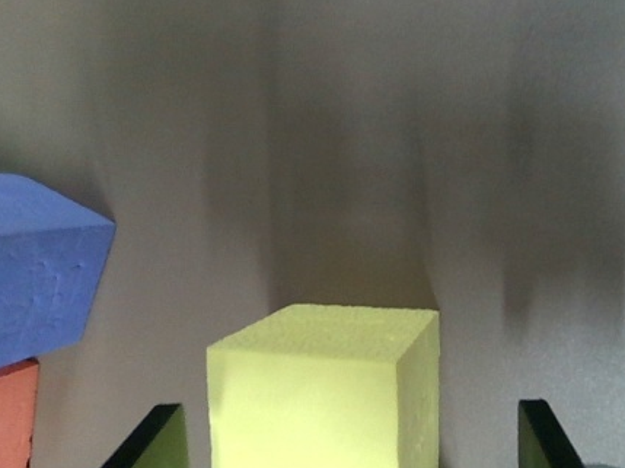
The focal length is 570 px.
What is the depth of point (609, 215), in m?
0.185
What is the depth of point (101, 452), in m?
0.246
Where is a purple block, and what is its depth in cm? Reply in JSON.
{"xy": [13, 252], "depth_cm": 20.0}
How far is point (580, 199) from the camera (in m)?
0.187
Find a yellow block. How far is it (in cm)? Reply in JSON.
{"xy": [324, 391], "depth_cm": 14.6}
